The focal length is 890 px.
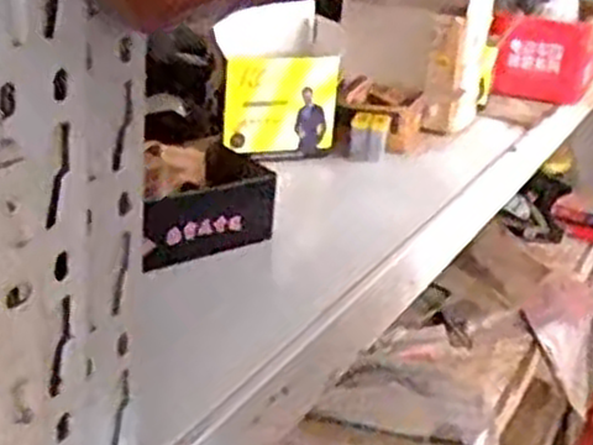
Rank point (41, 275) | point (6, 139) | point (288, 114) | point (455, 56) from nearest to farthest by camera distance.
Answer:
point (6, 139) → point (41, 275) → point (288, 114) → point (455, 56)

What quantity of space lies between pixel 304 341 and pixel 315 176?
336 mm

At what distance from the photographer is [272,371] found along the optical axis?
50.3 centimetres

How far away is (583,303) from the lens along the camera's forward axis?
1431mm

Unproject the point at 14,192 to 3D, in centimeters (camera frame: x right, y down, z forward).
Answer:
(-8.2, -0.9, 25.9)

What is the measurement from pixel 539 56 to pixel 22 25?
921 mm

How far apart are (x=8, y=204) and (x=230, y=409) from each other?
0.239 metres

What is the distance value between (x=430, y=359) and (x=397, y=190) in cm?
36.8

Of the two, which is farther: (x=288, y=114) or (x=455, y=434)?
(x=455, y=434)

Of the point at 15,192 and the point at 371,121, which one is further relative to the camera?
the point at 371,121

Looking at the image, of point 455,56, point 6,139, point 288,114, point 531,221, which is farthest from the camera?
point 531,221

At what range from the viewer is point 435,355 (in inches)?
47.58

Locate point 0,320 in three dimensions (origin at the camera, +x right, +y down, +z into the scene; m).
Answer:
(-0.087, 0.028, 0.267)

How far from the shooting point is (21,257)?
26.9 cm

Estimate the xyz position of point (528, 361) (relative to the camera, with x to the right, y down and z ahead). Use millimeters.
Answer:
(317, 187, 1269)

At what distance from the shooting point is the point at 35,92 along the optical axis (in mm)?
256

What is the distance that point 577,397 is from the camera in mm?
1397

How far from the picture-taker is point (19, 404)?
285mm

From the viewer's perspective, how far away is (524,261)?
56.96 inches

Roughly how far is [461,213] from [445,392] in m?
0.446

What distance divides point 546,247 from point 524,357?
12.55 inches

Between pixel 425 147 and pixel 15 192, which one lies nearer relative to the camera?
pixel 15 192

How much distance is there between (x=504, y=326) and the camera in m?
1.331
